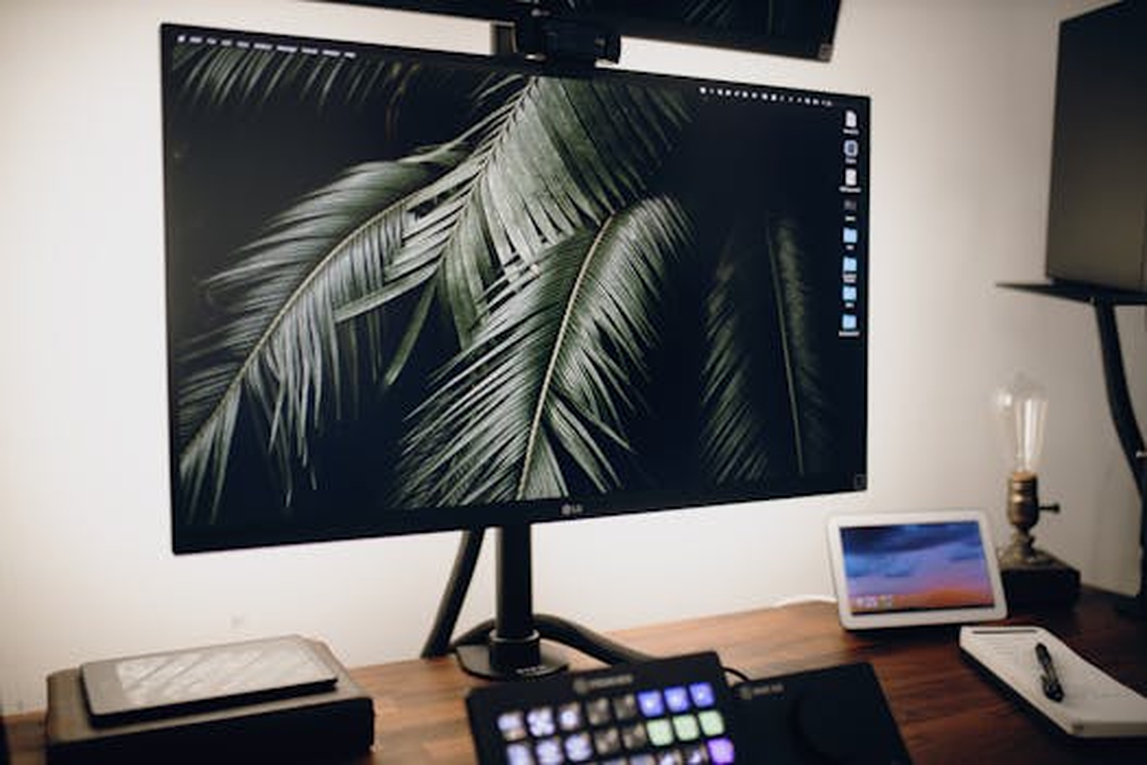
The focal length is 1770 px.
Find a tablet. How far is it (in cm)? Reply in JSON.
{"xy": [914, 569], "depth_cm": 177.6}
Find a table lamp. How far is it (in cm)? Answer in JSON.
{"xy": [1025, 499], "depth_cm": 191.1}
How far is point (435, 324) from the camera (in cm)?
150.1
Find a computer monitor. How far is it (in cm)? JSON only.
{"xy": [497, 289], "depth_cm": 152.7}
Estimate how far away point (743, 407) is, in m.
1.64
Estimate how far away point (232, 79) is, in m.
1.42
